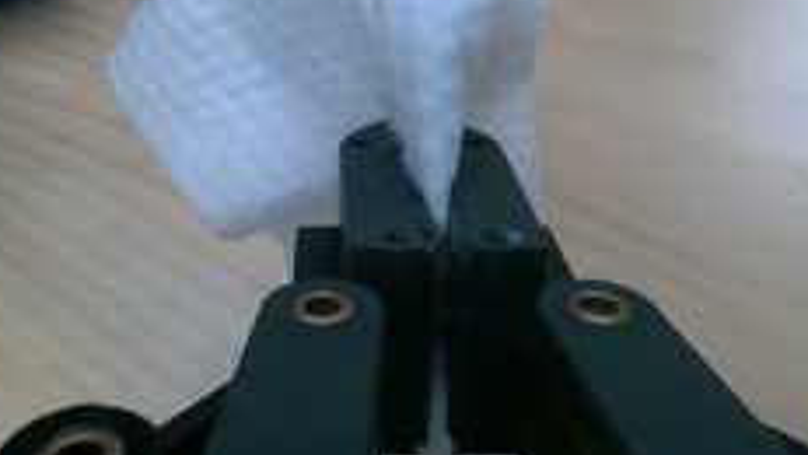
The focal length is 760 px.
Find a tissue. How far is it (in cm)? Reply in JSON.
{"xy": [306, 40], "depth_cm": 11.5}
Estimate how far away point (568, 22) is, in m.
0.23
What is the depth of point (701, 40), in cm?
22.5
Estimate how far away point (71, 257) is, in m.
0.19
